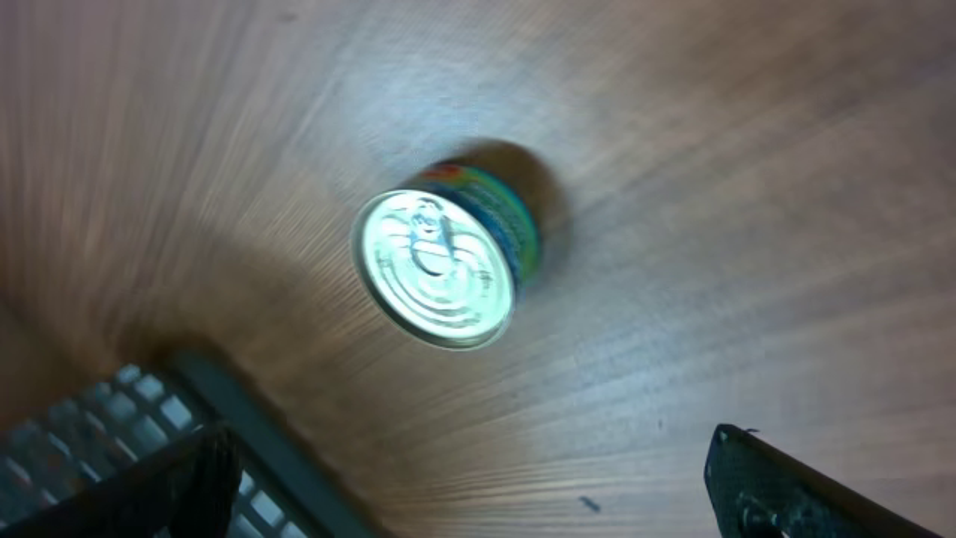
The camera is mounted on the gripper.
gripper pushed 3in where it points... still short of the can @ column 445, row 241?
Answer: Yes.
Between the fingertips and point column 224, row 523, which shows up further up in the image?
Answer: The fingertips.
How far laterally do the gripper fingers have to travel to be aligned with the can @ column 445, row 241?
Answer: Left 1.1cm.
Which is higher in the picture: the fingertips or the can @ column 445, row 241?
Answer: The can @ column 445, row 241.
